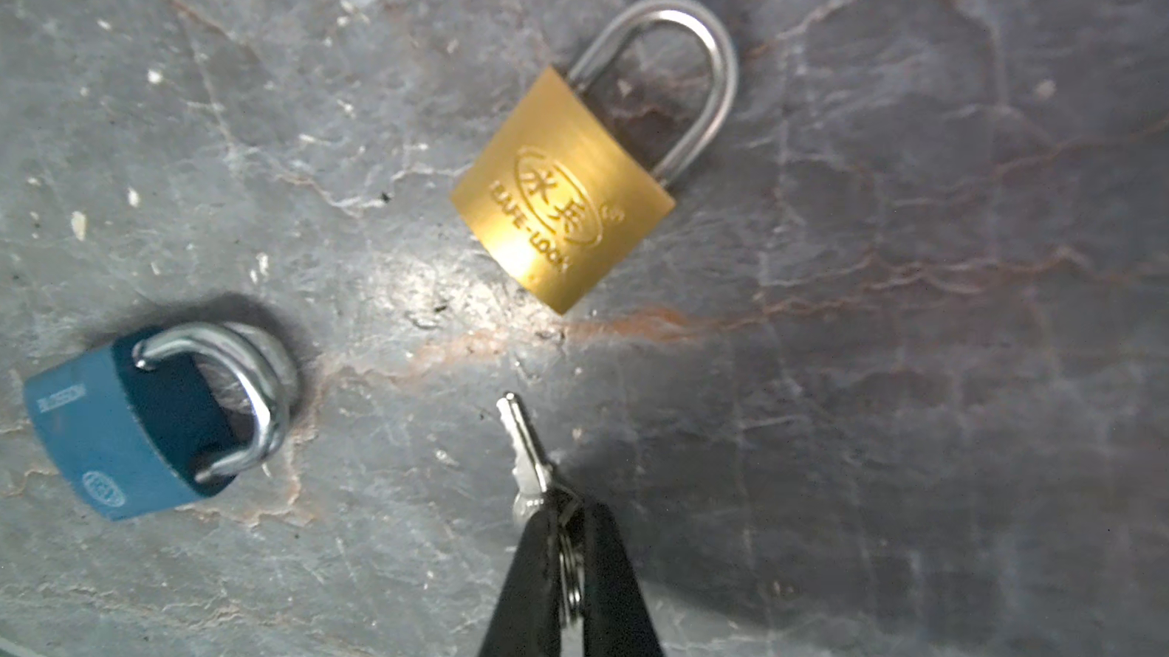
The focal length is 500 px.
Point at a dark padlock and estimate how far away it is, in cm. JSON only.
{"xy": [124, 410], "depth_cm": 10.1}
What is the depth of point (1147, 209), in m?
0.062
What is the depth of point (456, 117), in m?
0.081
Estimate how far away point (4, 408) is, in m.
0.137
